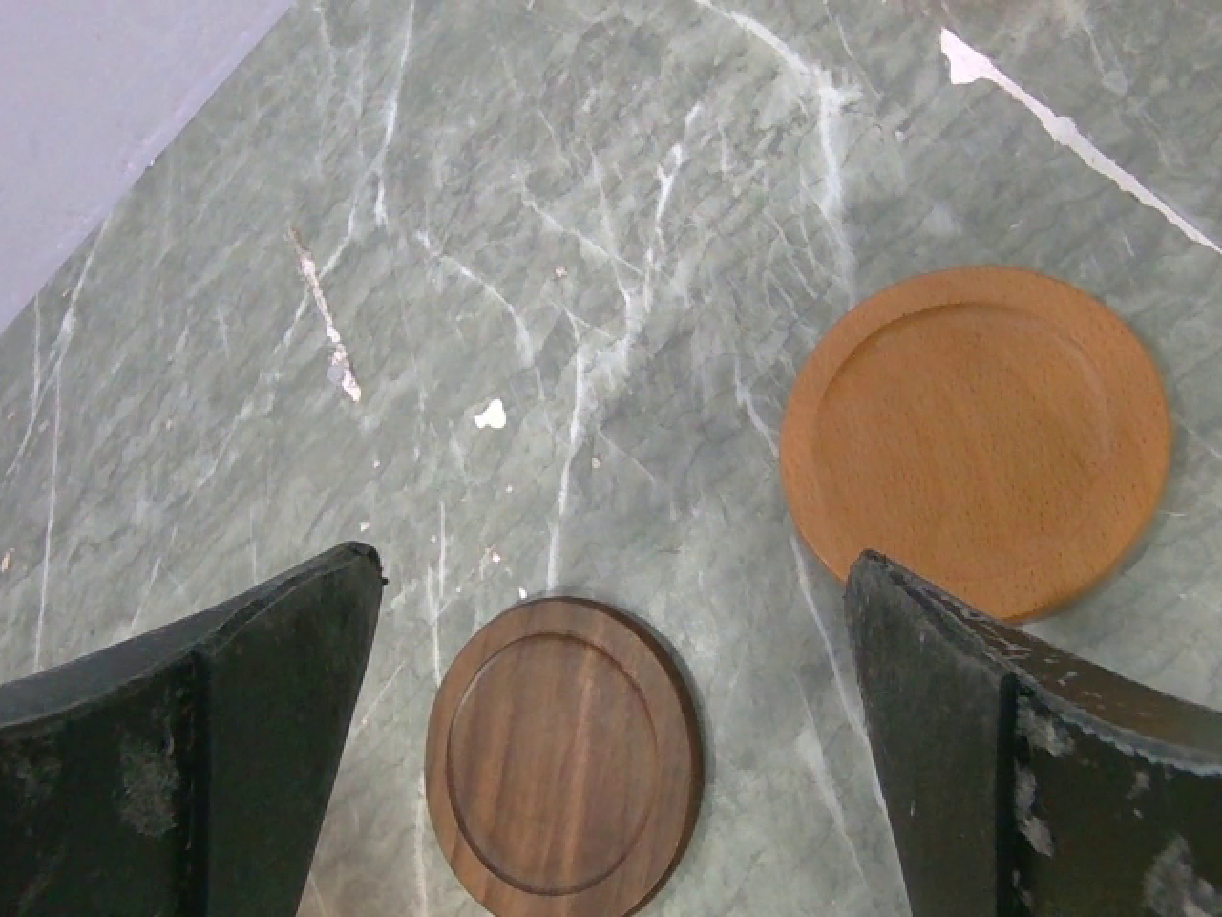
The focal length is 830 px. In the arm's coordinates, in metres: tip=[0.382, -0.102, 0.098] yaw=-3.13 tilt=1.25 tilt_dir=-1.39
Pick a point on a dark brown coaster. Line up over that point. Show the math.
Dark brown coaster: at (562, 753)
Spot straight below the gripper: (761, 618)
Error right in the picture ~ -0.058 m
Error up in the picture ~ -0.035 m
Picture right, in the arm's axes = (cos(yaw), sin(yaw)) = (cos(-3.13), sin(-3.13)) = (-1.000, -0.012)
Picture up, in the arm's axes = (-sin(yaw), cos(yaw)) = (0.012, -1.000)
Move = error right * picture right + error up * picture up = -0.058 * (-1.000, -0.012) + (-0.035) * (0.012, -1.000) = (0.058, 0.036) m
Target = tip + move = (0.382, -0.102) + (0.058, 0.036) = (0.440, -0.066) m
Length of the move = sqrt(0.058**2 + 0.036**2) = 0.068 m
Lined up before moving (within 0.02 m)? 0.068 >= 0.02, so no
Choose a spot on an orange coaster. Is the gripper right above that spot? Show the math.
Orange coaster: at (978, 425)
Spot straight below the gripper: (761, 618)
Error right in the picture ~ 0.059 m
Error up in the picture ~ 0.041 m
Picture right, in the arm's axes = (cos(yaw), sin(yaw)) = (cos(-3.13), sin(-3.13)) = (-1.000, -0.012)
Picture up, in the arm's axes = (-sin(yaw), cos(yaw)) = (0.012, -1.000)
Move = error right * picture right + error up * picture up = 0.059 * (-1.000, -0.012) + 0.041 * (0.012, -1.000) = (-0.059, -0.042) m
Target = tip + move = (0.382, -0.102) + (-0.059, -0.042) = (0.323, -0.144) m
Length of the move = sqrt((-0.059)**2 + (-0.042)**2) = 0.072 m
Lined up (within 0.02 m)? 0.072 >= 0.02, so no
